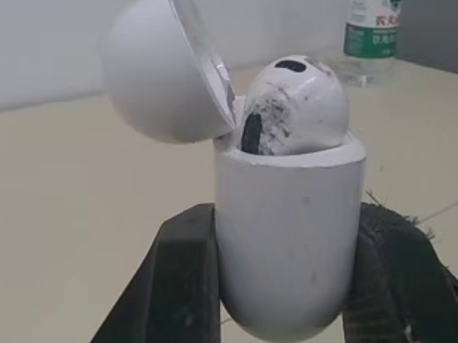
- teleop here, will the small white plastic earbud @ (297, 102) fit between the pads at 3.3 centimetres open? True or false?
= True
